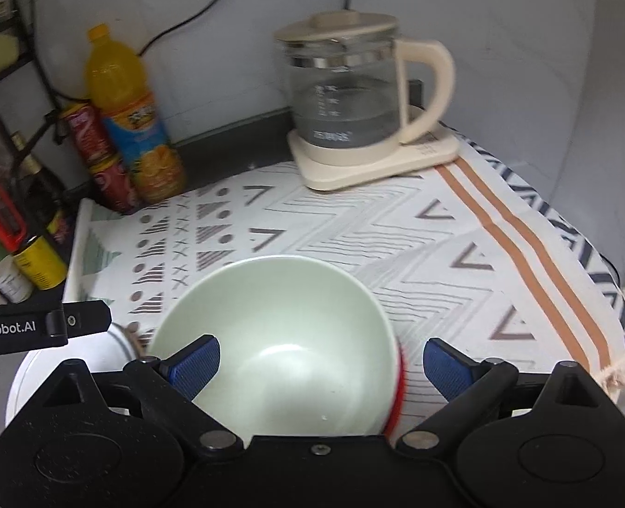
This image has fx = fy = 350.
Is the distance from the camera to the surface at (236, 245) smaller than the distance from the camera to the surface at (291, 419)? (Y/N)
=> N
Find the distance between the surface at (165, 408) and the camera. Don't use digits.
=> Seven centimetres
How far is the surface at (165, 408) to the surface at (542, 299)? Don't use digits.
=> Thirty-five centimetres
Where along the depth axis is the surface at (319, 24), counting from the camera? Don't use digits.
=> Thirty-five centimetres
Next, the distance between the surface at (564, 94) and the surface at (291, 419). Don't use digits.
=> Ninety-seven centimetres
